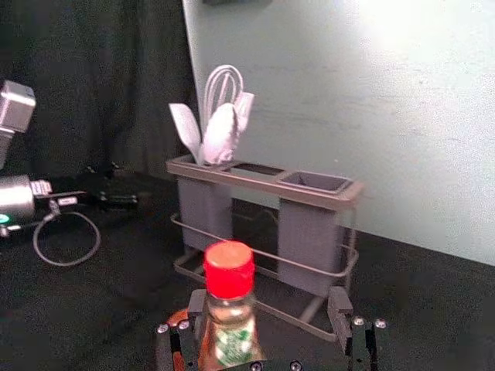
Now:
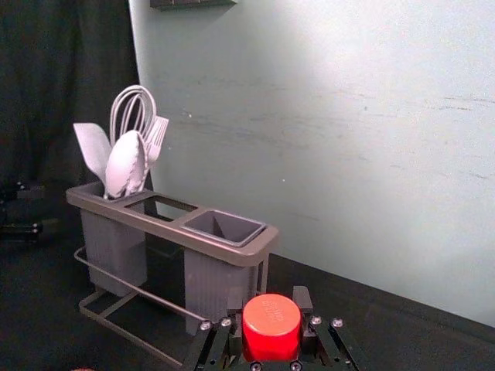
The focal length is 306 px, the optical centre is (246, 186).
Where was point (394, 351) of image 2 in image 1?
[469, 303]
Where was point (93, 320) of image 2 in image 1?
[188, 276]
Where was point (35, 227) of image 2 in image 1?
[134, 198]
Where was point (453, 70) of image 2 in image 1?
out of view
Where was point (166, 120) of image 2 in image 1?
[251, 96]
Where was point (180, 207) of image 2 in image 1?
[267, 172]
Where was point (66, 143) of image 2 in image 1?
[129, 135]
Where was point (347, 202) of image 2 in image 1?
[402, 178]
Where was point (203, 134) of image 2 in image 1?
[254, 121]
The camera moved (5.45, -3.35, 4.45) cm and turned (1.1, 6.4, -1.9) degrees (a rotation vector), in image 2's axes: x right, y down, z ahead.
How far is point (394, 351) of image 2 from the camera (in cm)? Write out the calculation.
Same point in image 1: (469, 303)
Lens distortion: small
Corrected for the turn = (469, 303) rotated by (-1.1, -6.4, 1.9) degrees = (418, 308)
Shift in y = 308 - 351 = -43 px
Pixels from centre = 308 - 186 = 122 px
Depth = (focal length · move down - pixels from centre · move ahead) / shift = (306 · (-3.35) - 122 · 4.45) / (-43) = (-1025.1 - 542.9) / (-43) = -1568 / (-43) = 36.5 cm
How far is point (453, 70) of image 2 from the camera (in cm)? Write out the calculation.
Same point in image 1: out of view, so can't triangulate
Depth ≈ 58.9 cm
